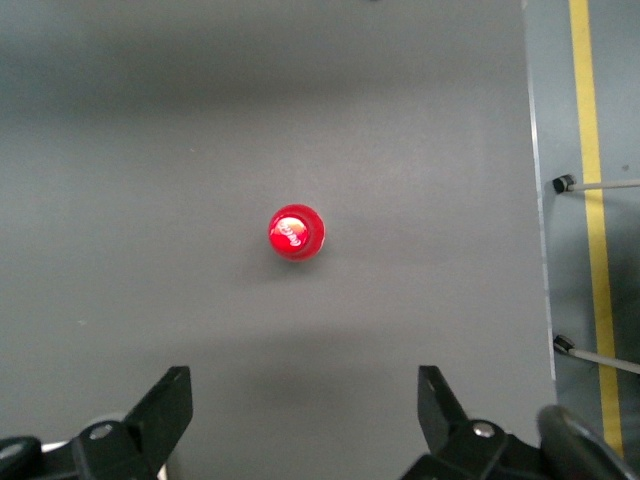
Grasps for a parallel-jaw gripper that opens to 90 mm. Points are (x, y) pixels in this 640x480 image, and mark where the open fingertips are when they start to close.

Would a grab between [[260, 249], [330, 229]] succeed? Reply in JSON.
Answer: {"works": true}

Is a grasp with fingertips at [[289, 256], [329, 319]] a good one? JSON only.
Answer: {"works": false, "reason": "finger_hits_object"}

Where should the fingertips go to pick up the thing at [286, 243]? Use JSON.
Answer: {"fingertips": [[279, 198], [310, 267]]}

